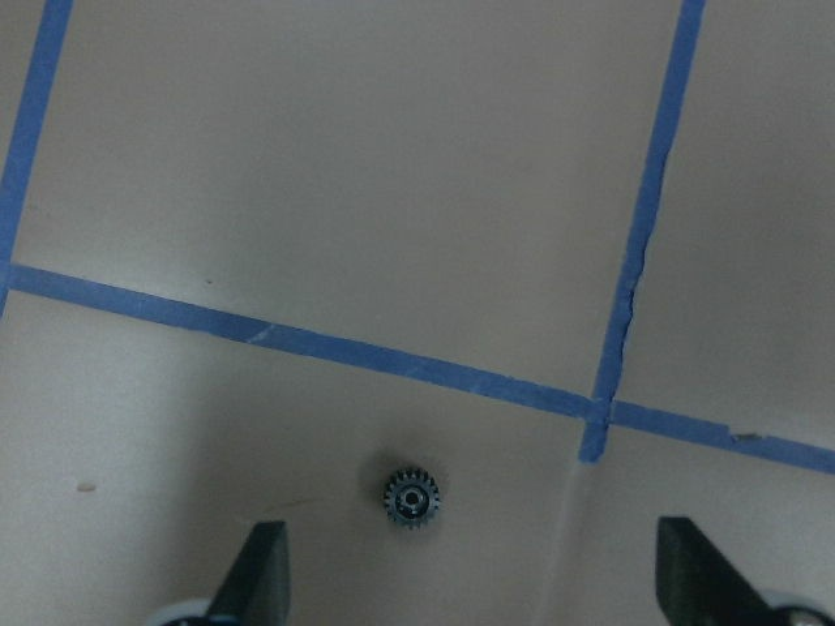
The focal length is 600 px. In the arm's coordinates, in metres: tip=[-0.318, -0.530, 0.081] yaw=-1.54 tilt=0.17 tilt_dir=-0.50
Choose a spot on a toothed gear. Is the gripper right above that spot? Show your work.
Toothed gear: at (412, 496)
Spot straight below the gripper: (436, 465)
Error right in the picture ~ -0.010 m
Error up in the picture ~ -0.011 m
Picture right, in the arm's axes = (cos(yaw), sin(yaw)) = (cos(-1.54), sin(-1.54)) = (0.031, -1.000)
Picture up, in the arm's axes = (-sin(yaw), cos(yaw)) = (1.000, 0.031)
Move = error right * picture right + error up * picture up = -0.010 * (0.031, -1.000) + (-0.011) * (1.000, 0.031) = (-0.011, 0.010) m
New position = tip + move = (-0.318, -0.530) + (-0.011, 0.010) = (-0.329, -0.520) m
Distance to move = sqrt((-0.011)**2 + 0.010**2) = 0.015 m
Lined up (within 0.02 m)? 0.015 < 0.02, so yes
